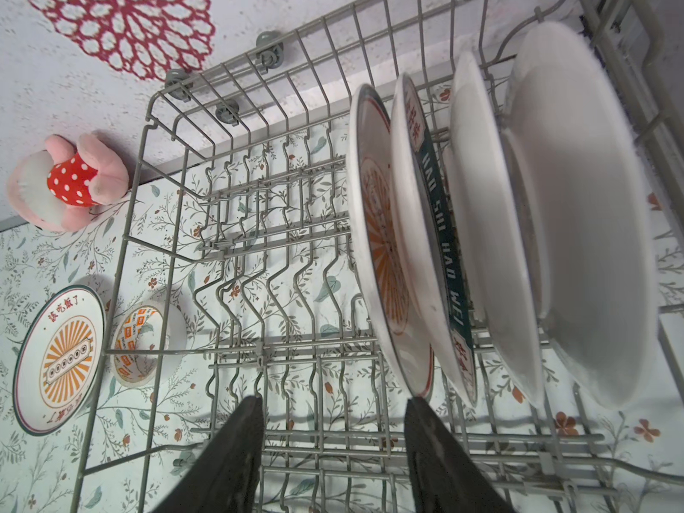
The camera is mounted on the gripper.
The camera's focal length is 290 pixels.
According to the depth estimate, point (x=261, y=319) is 30.2 cm from the camera.
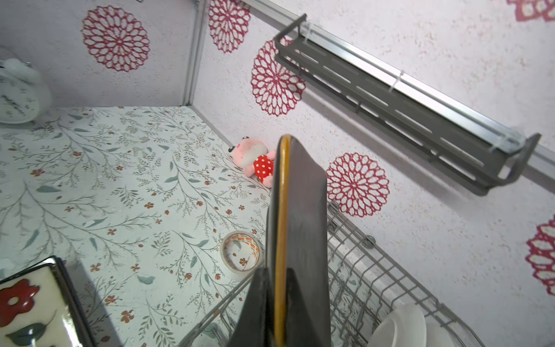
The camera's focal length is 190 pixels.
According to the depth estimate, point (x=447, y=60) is 36.8 cm from the camera.
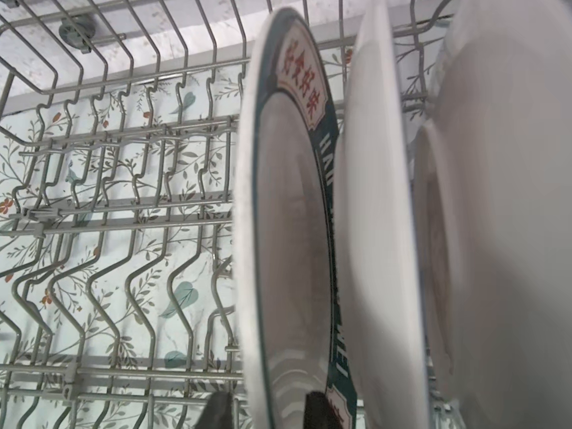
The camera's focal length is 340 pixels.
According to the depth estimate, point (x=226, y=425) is 8.0 cm from the camera.
